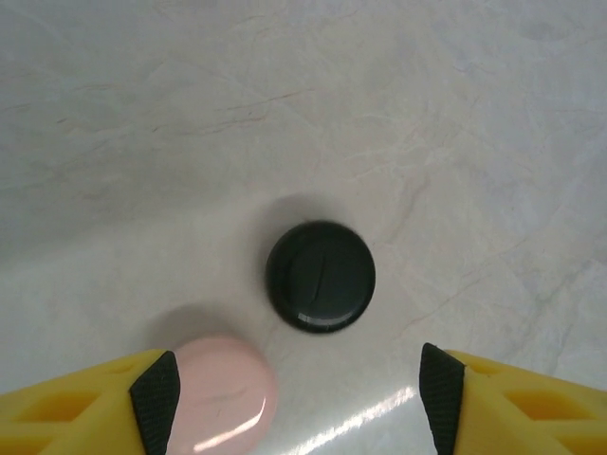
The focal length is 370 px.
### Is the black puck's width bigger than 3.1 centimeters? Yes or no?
yes

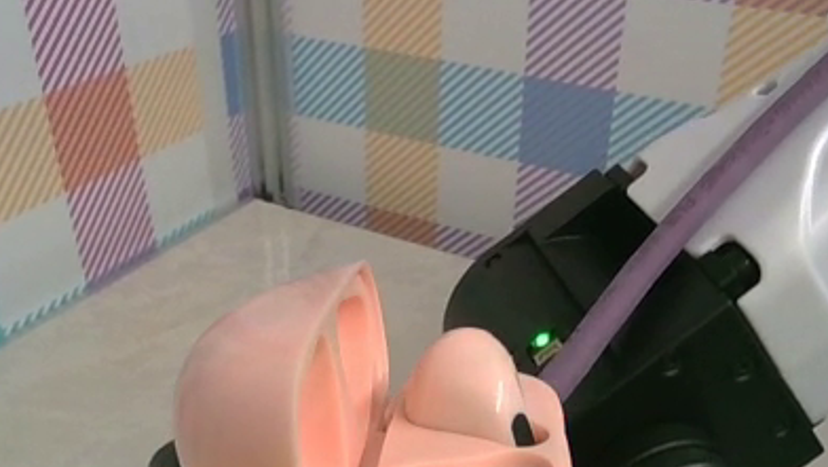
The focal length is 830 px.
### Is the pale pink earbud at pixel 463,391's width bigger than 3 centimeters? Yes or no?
no

